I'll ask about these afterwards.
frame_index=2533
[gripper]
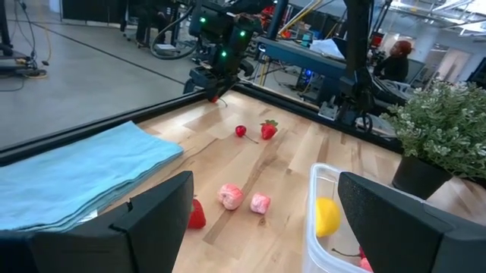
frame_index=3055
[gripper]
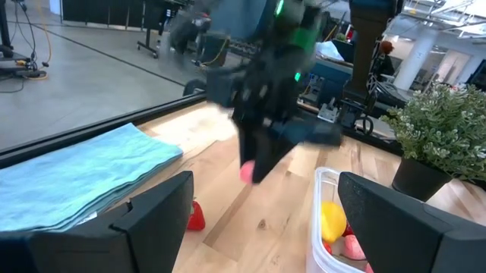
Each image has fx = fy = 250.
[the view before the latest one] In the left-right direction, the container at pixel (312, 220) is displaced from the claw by 57 millimeters to the right.
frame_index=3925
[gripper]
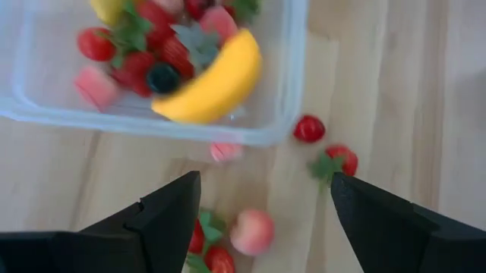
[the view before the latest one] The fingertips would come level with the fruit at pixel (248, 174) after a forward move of 176 millimeters.
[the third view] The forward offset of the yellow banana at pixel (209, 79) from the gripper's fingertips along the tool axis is 103 millimeters.
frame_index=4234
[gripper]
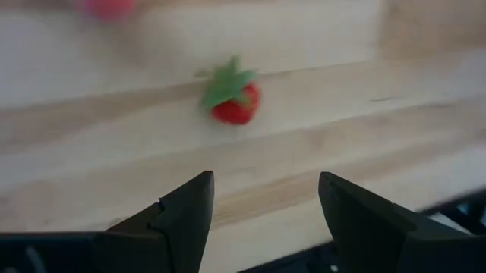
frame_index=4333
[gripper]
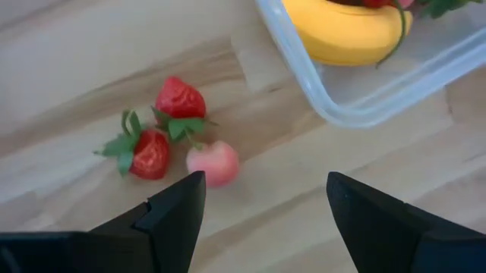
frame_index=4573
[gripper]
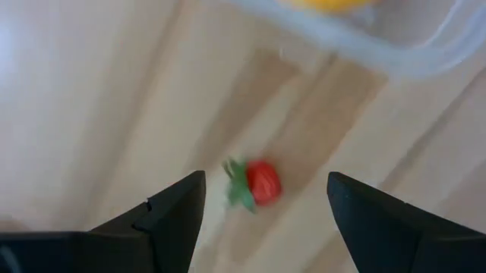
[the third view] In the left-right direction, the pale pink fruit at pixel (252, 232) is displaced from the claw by 5 millimeters to the left.
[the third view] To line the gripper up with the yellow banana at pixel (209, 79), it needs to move 39 millimeters to the left.
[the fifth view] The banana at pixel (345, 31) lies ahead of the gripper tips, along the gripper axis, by 74 millimeters.
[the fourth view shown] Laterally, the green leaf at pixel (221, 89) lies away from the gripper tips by 27 millimeters to the left.
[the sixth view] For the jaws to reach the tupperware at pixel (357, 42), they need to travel 63 millimeters to the right, 61 millimeters up and 76 millimeters forward.
